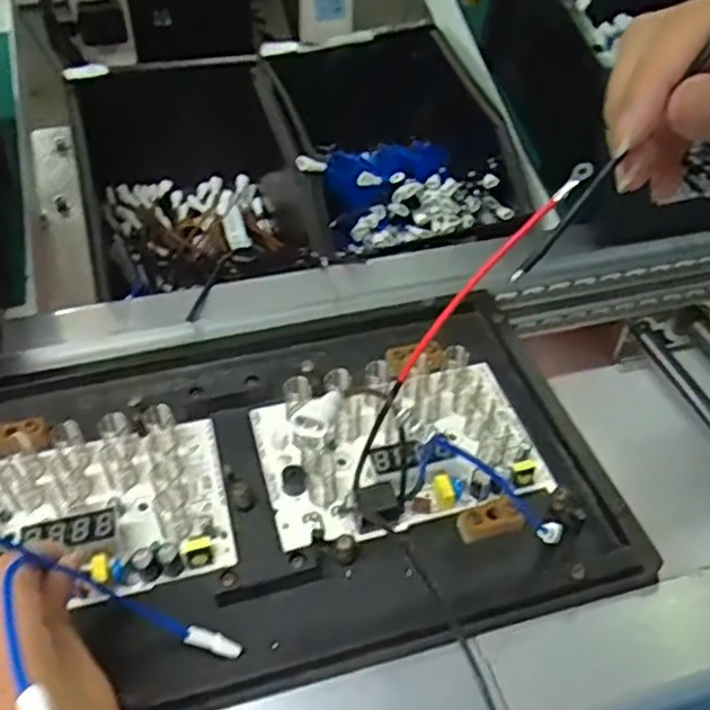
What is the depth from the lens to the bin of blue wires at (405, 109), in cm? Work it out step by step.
Opposite edges: (265, 59), (529, 212)
Actual span across the view ≈ 24.6 cm
Span in the image = √((529 - 265)² + (212 - 59)²) = 305 px
Focal length ≈ 730 px
Depth = focal length · actual span / span in the image = 730 · 24.6 / 305 = 58.9 cm
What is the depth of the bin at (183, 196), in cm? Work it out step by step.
Opposite edges: (85, 217), (319, 179)
Actual span across the view ≈ 18.2 cm
Span in the image = √((319 - 85)² + (217 - 179)²) = 237 px
Depth = focal length · actual span / span in the image = 730 · 18.2 / 237 = 56.1 cm
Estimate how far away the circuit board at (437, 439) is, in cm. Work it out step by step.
Opposite edges: (258, 457), (537, 450)
Actual span across the view ≈ 13.9 cm
Span in the image = √((537 - 258)² + (457 - 450)²) = 279 px
Depth = focal length · actual span / span in the image = 730 · 13.9 / 279 = 36.4 cm
